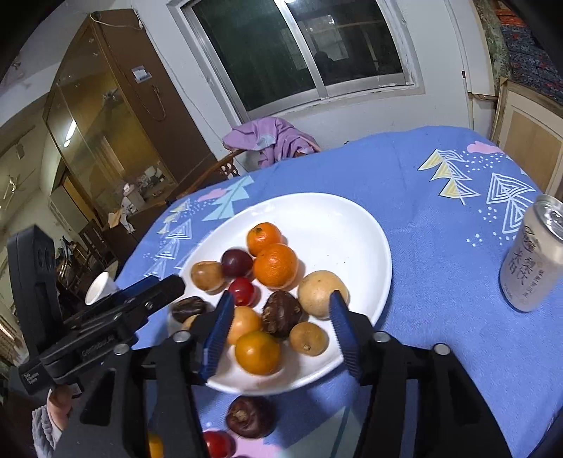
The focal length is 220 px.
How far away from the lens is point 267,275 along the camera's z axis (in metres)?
0.207

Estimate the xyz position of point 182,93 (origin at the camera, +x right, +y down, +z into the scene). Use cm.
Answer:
(-63.9, -93.8, 104.0)

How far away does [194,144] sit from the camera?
1.200m

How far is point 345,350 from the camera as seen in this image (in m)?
0.077

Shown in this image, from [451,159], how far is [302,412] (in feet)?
1.278

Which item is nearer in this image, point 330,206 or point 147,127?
point 330,206

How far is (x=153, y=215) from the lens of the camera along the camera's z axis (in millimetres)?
1073

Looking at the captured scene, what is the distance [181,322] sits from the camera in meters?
0.213

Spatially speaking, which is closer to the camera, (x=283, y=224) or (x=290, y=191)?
(x=283, y=224)

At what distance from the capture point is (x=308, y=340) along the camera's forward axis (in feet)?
0.494

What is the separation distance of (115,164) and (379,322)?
166.9cm

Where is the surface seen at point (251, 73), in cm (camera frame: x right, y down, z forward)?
(-19.6, -104.9, 105.8)

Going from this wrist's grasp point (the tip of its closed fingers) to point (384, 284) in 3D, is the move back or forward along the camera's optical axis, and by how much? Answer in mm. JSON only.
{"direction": "forward", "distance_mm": 25}

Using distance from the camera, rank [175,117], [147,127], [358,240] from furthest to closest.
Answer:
[175,117], [147,127], [358,240]

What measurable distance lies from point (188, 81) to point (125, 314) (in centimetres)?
144.6

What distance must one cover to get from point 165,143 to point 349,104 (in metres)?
1.031

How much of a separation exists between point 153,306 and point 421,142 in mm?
470

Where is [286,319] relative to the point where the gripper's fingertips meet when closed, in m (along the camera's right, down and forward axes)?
(0.002, 0.028, 0.040)

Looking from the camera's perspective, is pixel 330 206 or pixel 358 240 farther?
pixel 330 206

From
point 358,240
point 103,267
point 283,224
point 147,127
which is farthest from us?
point 103,267

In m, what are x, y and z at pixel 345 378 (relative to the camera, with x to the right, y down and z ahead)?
(0.050, 0.112, 0.145)

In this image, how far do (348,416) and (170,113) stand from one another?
1432 mm

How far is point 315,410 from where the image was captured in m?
0.133

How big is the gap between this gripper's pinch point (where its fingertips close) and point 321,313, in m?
0.057

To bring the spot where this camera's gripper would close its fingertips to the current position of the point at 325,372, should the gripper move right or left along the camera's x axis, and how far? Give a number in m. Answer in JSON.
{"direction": "right", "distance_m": 0.027}

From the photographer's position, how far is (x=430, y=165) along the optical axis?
0.272 m

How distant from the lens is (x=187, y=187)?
1.106 m
